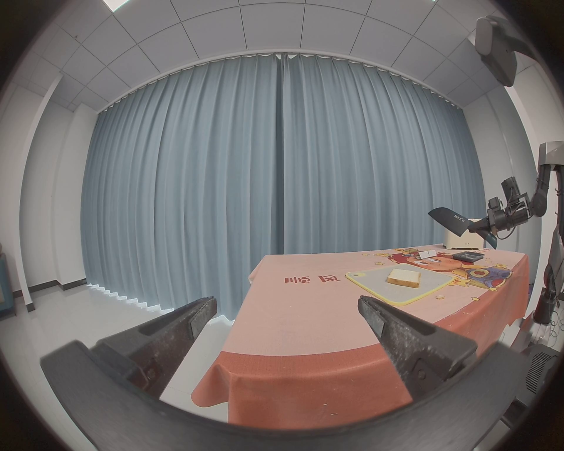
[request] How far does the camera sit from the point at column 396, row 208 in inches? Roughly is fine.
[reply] 47
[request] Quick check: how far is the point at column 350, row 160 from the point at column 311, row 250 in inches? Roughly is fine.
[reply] 33
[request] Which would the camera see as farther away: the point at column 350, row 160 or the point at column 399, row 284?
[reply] point at column 350, row 160
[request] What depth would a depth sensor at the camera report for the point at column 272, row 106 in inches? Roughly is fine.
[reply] 46
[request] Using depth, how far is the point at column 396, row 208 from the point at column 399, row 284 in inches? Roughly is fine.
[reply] 48
